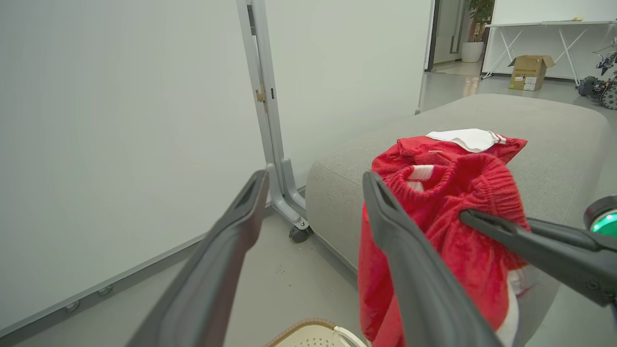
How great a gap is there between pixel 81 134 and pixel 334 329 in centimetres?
73.3

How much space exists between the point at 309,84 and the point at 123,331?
969 mm

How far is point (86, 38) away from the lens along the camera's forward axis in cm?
48.2

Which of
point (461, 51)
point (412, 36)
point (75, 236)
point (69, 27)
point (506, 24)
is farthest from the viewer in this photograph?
point (461, 51)

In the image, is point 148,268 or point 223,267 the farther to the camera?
point 148,268

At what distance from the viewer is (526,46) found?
9.367ft

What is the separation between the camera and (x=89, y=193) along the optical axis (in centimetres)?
58.9

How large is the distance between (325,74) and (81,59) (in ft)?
2.353

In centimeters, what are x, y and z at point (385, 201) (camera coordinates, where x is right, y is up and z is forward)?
(3.2, -0.7, 9.7)

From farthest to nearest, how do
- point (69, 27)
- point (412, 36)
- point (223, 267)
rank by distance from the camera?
point (412, 36) → point (69, 27) → point (223, 267)

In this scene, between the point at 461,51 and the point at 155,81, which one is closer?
the point at 155,81

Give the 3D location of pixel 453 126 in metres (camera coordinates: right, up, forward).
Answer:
(0.438, 0.173, 0.701)

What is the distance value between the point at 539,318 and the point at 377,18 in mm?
1087

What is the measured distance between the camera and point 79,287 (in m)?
0.646

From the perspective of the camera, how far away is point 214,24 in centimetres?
62.5

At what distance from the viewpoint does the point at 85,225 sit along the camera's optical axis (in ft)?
1.984

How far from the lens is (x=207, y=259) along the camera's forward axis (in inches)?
2.72

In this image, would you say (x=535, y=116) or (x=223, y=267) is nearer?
(x=223, y=267)

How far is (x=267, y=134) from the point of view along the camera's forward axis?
84.7cm

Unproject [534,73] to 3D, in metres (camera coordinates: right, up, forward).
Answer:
(2.496, 1.222, 2.449)

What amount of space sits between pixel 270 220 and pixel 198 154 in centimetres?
40.0

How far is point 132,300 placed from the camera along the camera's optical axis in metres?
0.695

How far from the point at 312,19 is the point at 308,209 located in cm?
64.3
